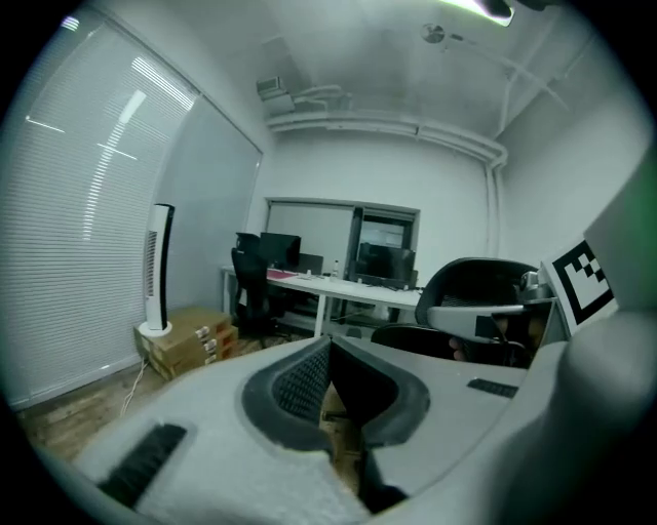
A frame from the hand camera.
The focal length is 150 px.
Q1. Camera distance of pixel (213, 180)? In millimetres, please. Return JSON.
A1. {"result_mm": 1246}

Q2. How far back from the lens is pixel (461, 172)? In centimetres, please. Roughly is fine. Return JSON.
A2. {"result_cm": 160}

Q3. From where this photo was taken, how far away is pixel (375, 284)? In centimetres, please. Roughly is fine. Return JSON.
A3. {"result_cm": 169}

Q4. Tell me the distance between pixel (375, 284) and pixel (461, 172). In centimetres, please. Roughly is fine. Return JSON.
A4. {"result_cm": 205}

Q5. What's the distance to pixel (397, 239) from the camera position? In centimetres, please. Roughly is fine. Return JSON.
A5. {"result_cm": 215}

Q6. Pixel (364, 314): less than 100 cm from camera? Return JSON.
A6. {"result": false}

